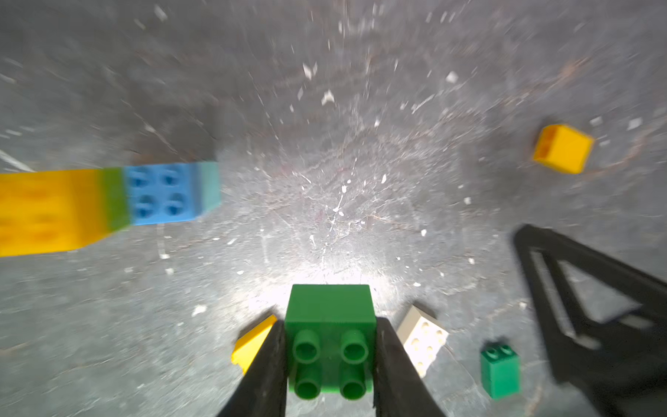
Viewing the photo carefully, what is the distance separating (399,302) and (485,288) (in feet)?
0.301

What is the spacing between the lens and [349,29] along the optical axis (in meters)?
0.195

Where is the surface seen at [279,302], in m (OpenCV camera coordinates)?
(-0.048, 0.077, 0.224)

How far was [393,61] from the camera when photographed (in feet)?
0.672

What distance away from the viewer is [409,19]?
20.1cm

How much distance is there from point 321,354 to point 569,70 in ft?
1.049

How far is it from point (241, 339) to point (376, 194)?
16.6 centimetres

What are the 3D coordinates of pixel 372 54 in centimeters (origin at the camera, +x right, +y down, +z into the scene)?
(3.2, -12.0, 20.1)

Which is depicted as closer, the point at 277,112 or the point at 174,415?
the point at 277,112

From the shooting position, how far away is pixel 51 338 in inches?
7.82

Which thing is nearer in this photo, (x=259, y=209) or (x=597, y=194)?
(x=259, y=209)

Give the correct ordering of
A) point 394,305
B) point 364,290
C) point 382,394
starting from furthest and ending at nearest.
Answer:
1. point 394,305
2. point 364,290
3. point 382,394

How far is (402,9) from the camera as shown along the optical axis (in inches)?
7.84

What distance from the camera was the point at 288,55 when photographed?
191mm

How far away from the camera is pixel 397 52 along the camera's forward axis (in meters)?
0.204

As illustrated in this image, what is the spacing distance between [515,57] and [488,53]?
28mm

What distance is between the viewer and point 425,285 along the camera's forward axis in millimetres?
244

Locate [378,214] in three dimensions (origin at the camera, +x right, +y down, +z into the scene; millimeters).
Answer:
(41, 4, 225)

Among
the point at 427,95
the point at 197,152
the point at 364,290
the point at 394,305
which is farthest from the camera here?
the point at 394,305

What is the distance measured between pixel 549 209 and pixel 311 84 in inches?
10.23

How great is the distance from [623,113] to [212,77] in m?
0.392

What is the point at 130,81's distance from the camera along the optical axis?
17.7 cm

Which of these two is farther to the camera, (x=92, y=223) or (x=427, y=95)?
(x=427, y=95)
